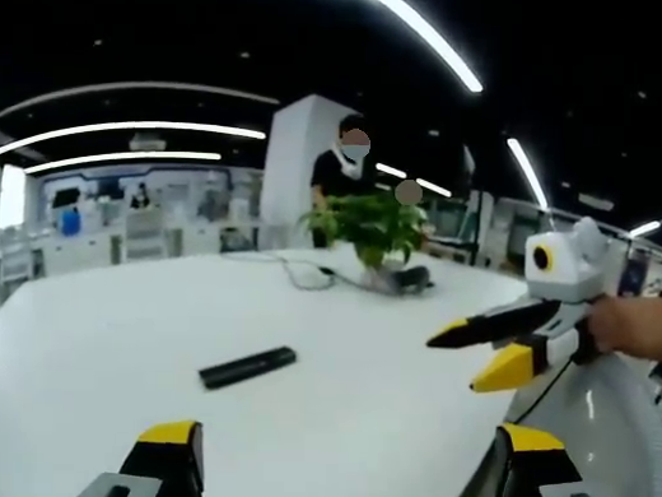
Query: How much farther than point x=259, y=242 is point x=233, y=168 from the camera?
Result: 0.75 metres
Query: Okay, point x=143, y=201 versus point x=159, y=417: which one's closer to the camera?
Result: point x=159, y=417
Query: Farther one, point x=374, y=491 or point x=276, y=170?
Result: point x=276, y=170
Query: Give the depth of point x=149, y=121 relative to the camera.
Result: 3.36 metres
